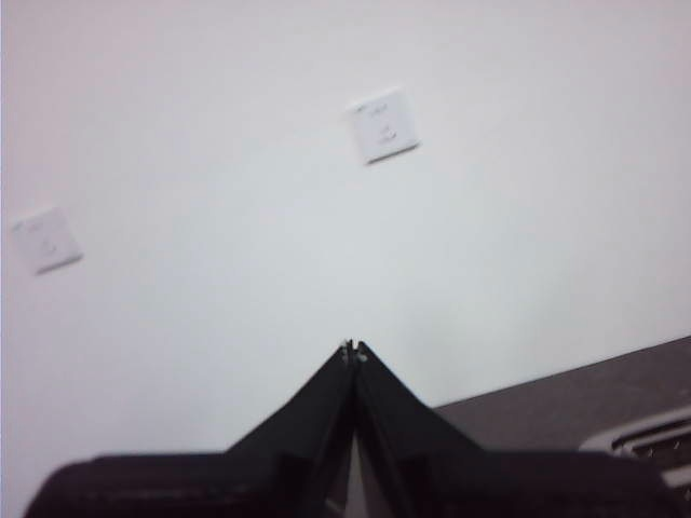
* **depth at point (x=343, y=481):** 4.4 inches
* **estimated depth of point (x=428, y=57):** 29.2 inches
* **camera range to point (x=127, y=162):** 31.5 inches
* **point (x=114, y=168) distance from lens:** 31.6 inches
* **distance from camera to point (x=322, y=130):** 30.5 inches
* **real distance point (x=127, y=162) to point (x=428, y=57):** 19.8 inches
